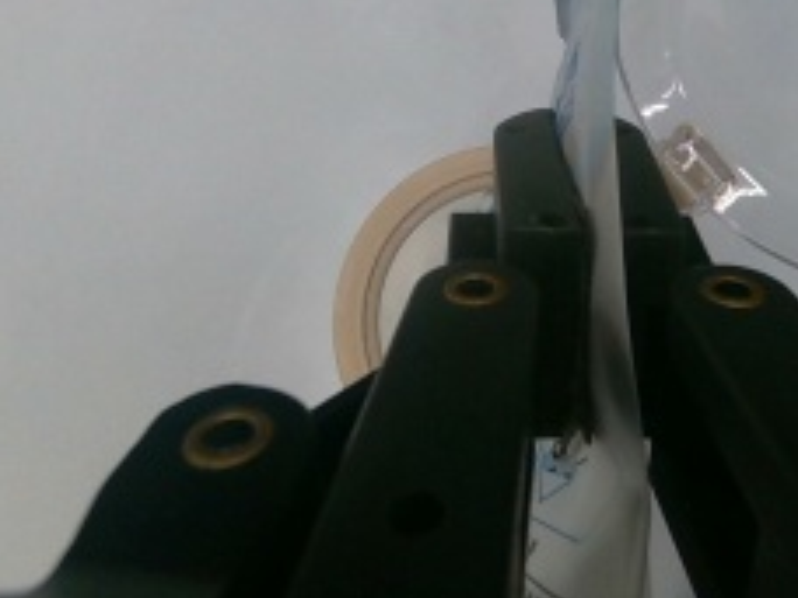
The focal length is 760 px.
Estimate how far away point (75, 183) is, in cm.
25.0
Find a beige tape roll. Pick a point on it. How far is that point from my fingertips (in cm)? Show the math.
Where the fingertips would meet: pixel (578, 206), depth ≈ 11.2 cm
Beige tape roll: pixel (456, 176), depth ≈ 17.1 cm
Ahead = object depth - fingertip depth = 17.1 - 11.2 = 5.9 cm
Right of the fingertips ≈ -2.2 cm
Down from the fingertips ≈ -0.6 cm
Total distance = √(ahead² + right² + down²) = √(5.9² + (-2.2)² + (-0.6)²) = 6.3 cm
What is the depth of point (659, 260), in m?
0.087
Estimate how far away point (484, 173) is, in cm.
17.2
